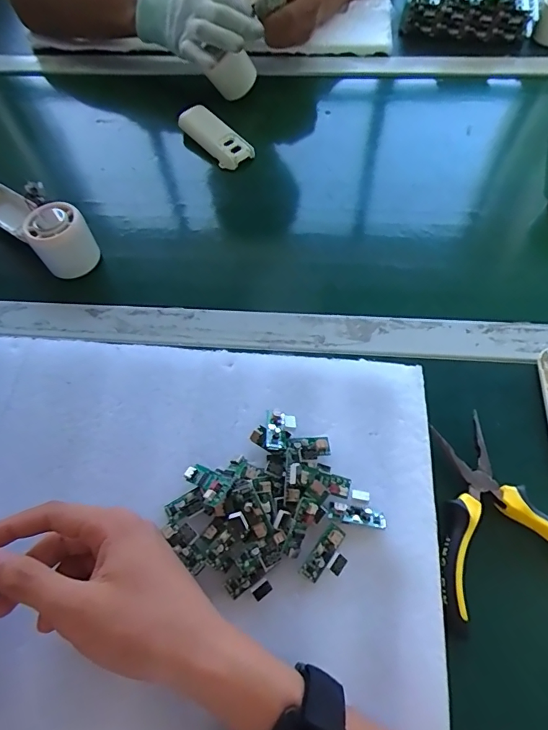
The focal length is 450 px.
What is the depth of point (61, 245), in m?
0.42
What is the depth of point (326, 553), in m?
0.29
